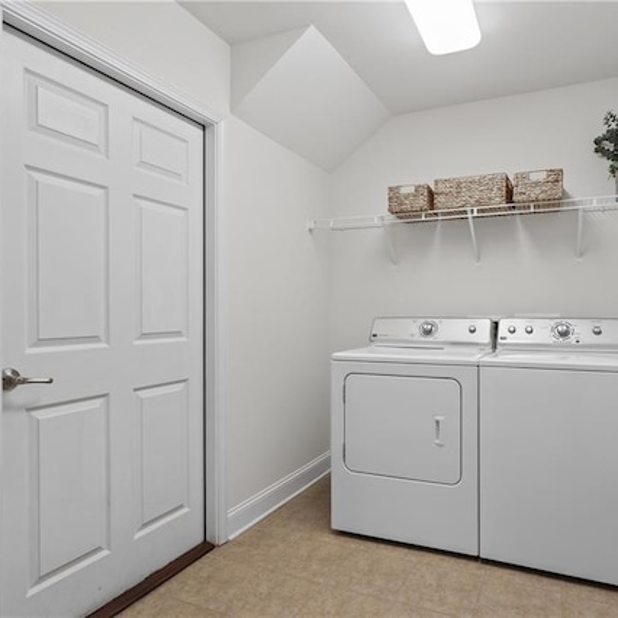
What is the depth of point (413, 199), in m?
2.627
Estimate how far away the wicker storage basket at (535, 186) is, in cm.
237.1
